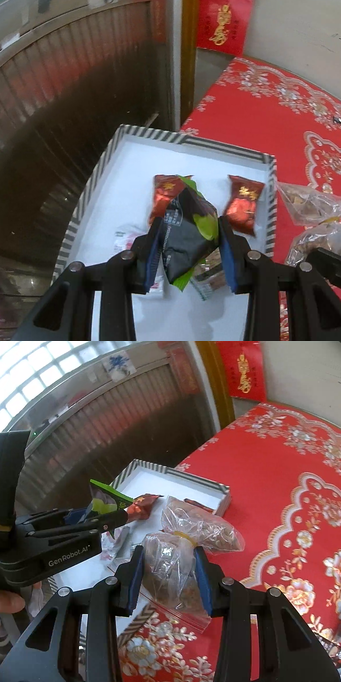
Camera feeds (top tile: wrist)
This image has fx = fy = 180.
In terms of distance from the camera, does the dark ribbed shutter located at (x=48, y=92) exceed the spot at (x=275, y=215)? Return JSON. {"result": true}
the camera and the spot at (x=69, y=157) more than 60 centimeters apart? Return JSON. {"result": false}
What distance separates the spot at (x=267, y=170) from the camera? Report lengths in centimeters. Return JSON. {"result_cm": 22}
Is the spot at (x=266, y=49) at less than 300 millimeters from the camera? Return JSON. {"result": false}
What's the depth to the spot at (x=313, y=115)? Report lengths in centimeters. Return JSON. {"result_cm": 31}
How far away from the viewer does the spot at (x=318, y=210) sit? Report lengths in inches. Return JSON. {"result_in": 4}
